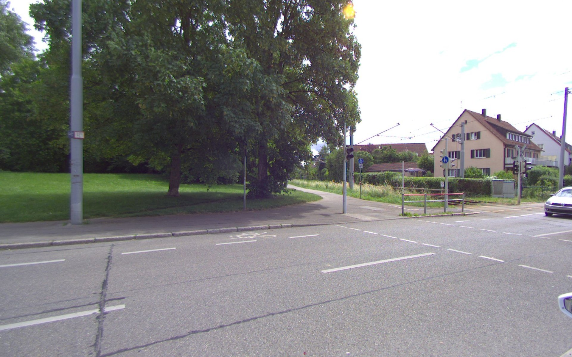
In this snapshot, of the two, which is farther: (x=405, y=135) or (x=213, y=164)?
(x=405, y=135)

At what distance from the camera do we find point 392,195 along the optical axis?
19.6 metres

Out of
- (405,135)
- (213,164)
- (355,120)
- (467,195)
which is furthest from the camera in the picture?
(405,135)

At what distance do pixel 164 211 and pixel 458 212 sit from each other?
13952 mm

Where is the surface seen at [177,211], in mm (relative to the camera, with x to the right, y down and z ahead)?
(-4352, 1146, 11500)

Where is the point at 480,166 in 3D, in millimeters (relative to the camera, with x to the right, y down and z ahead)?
(29945, -2154, 45719)

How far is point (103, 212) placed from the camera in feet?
35.8

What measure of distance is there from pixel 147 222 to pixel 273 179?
320 inches

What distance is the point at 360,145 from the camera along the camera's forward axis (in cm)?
7462

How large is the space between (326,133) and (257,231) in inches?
306

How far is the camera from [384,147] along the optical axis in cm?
7513

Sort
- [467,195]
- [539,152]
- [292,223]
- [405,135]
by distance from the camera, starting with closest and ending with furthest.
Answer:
[292,223]
[467,195]
[405,135]
[539,152]

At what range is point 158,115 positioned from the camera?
10.6 m

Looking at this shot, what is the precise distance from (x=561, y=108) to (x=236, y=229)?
3293 centimetres

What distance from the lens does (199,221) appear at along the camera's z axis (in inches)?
379

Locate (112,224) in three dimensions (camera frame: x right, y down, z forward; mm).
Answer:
(-5166, 1246, 8612)

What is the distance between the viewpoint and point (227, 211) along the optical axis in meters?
12.1

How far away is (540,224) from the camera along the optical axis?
10.9 m

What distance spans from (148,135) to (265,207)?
5707mm

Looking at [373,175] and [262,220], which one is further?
[373,175]

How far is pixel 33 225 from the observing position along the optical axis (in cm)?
817

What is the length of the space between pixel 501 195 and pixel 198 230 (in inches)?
1058

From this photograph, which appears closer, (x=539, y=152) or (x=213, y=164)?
(x=213, y=164)
